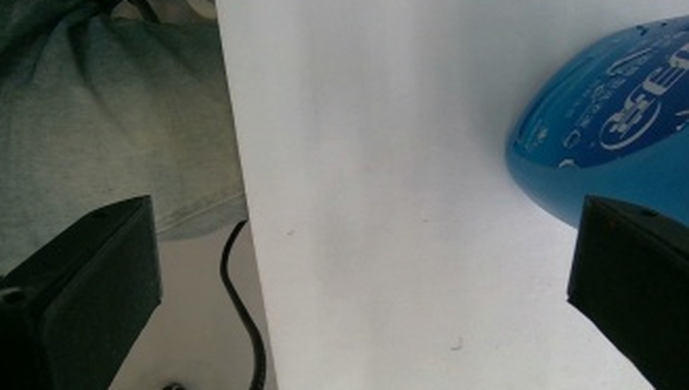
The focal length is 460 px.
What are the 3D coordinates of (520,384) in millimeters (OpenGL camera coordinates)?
(95, -103, -253)

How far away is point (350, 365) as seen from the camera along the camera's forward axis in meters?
0.25

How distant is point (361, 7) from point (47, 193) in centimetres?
25.6

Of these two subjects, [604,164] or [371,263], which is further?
[371,263]

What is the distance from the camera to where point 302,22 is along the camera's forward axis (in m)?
0.21

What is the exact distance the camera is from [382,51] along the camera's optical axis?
21.0 cm

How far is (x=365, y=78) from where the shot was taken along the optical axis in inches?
8.36

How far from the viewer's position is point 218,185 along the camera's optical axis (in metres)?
0.33

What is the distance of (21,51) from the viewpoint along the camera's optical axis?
30.6 cm

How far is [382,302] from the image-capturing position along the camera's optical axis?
241mm

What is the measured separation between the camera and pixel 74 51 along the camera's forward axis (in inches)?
12.24

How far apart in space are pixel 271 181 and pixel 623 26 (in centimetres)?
17.6

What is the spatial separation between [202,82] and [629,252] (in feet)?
0.96

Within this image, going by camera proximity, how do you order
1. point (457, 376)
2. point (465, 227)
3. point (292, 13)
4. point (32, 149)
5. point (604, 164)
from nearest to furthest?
point (604, 164) → point (292, 13) → point (465, 227) → point (457, 376) → point (32, 149)

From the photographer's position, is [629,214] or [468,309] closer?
[629,214]

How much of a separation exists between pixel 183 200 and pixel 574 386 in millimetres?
277

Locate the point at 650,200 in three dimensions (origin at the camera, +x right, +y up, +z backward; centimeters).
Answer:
(8.7, -0.1, -13.3)

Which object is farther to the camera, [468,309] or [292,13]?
[468,309]

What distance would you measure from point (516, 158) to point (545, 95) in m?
0.03

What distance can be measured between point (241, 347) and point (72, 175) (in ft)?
2.51

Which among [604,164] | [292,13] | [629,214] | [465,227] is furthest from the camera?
[465,227]

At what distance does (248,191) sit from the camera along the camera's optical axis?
0.23 metres

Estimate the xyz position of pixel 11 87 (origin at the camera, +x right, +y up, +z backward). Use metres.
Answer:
(-0.228, 0.074, -0.297)
